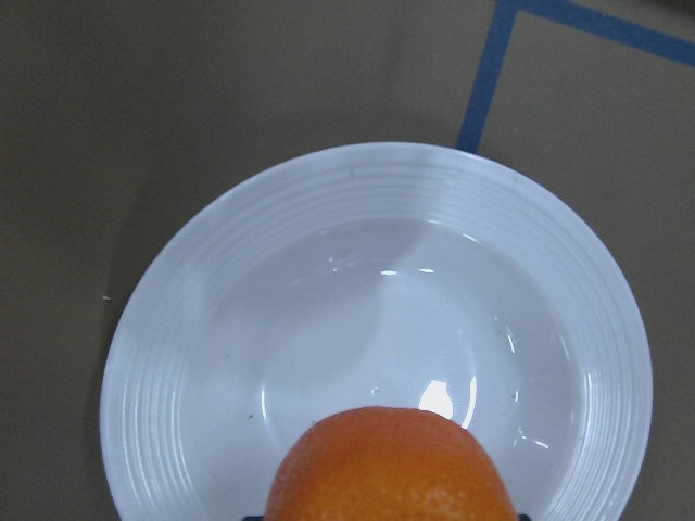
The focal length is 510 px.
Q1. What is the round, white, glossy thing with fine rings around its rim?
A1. A plate or shallow bowl

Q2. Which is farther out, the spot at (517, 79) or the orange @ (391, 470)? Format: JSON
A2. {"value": "spot at (517, 79)"}

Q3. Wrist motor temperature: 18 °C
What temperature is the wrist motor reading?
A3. 18 °C

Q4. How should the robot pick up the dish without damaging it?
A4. Grip it gently by the rim and keep it level, since it may chip if dropped.

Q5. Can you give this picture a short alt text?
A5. Rounded orange object over a white dish

